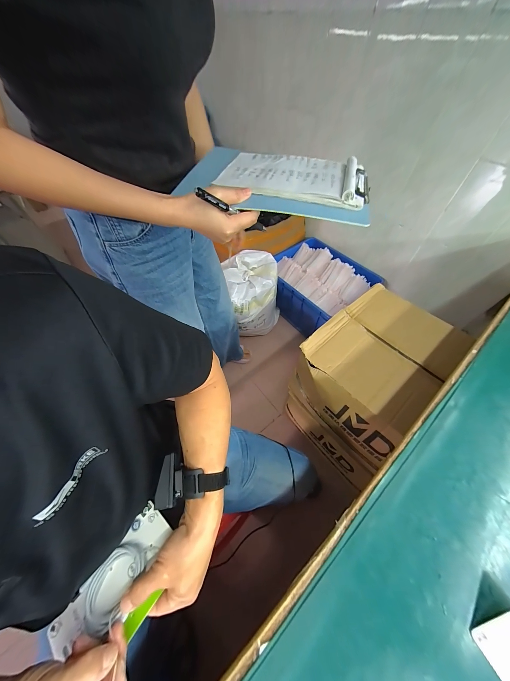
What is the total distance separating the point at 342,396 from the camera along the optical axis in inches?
23.27

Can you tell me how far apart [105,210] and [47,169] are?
0.209ft

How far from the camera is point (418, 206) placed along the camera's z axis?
100.5cm

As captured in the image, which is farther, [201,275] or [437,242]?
[437,242]

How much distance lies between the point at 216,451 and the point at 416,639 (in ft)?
0.986

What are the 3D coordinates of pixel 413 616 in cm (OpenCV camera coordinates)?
(18.3, 31.9, 25.7)

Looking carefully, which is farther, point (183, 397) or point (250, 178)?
point (250, 178)

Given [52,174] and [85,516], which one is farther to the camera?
[52,174]

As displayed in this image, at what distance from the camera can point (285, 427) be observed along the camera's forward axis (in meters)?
1.148

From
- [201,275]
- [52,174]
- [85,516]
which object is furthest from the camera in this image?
[201,275]

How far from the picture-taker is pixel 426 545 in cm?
29.4

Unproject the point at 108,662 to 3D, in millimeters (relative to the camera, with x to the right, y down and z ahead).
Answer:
(-154, 339, 234)

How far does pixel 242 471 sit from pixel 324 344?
1.318 feet

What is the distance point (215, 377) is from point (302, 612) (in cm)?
29.3

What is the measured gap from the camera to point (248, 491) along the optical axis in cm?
50.9

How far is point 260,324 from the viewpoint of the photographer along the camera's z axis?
50.44 inches

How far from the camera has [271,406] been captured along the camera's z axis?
3.914ft

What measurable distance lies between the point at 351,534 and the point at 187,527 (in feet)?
0.714

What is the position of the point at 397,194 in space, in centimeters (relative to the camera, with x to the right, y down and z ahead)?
(65.4, -67.0, 101.8)

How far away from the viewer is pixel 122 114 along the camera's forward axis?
0.290 meters

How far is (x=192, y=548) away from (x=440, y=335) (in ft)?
2.578

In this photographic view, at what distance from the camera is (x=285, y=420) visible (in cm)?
116.2

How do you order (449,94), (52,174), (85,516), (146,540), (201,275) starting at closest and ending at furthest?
1. (85,516)
2. (52,174)
3. (146,540)
4. (201,275)
5. (449,94)
